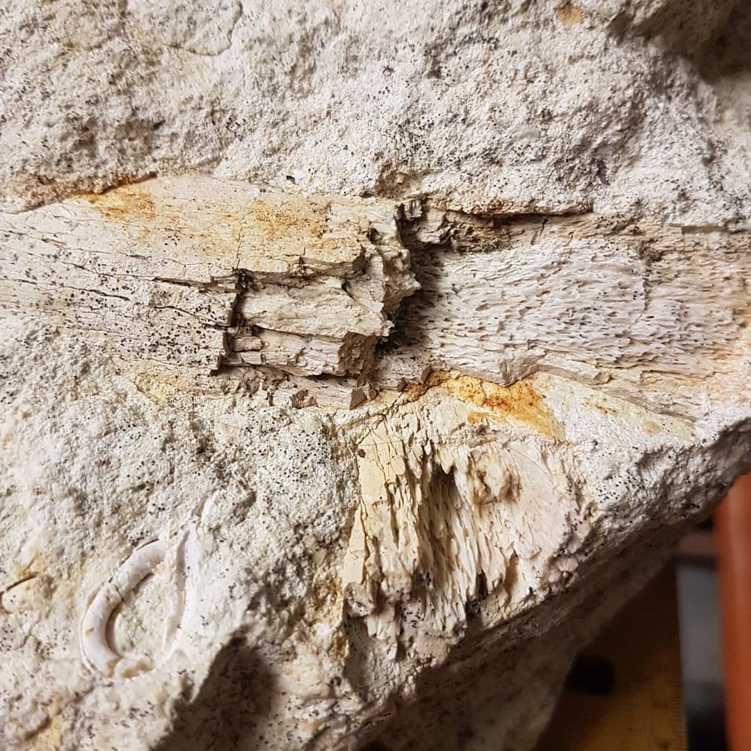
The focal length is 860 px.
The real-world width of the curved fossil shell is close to 1.5 centimeters.
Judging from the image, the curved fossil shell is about 2.4 centimeters long.
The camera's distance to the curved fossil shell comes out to 15.3 centimeters.
